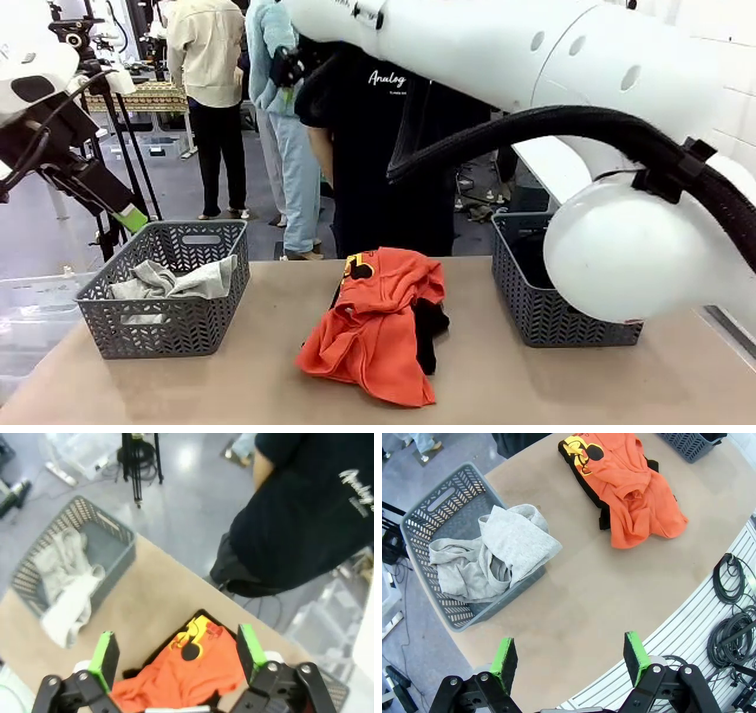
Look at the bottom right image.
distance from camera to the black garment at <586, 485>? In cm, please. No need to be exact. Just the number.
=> 49
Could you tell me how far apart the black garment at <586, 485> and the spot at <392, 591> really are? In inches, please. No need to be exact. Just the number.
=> 66
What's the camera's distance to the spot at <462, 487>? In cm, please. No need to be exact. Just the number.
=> 44
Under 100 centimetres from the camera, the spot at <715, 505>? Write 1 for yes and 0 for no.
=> 1
